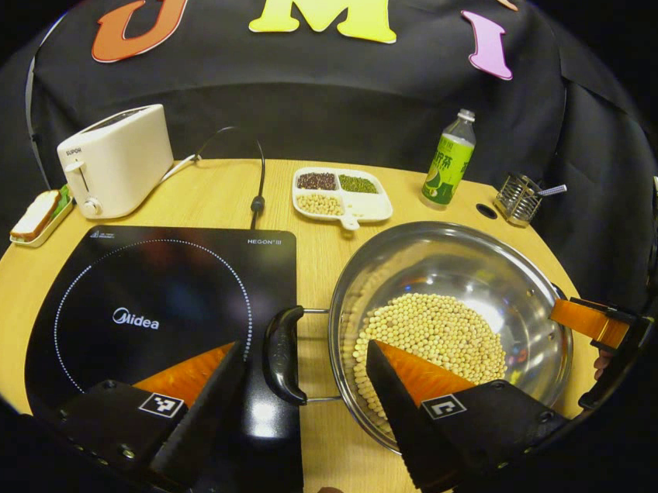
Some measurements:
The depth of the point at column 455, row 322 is 22.7 cm.
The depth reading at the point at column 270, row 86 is 42.4 cm.
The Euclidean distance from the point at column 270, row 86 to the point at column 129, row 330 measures 55.6 cm.
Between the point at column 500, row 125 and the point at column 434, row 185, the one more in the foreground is the point at column 434, row 185.
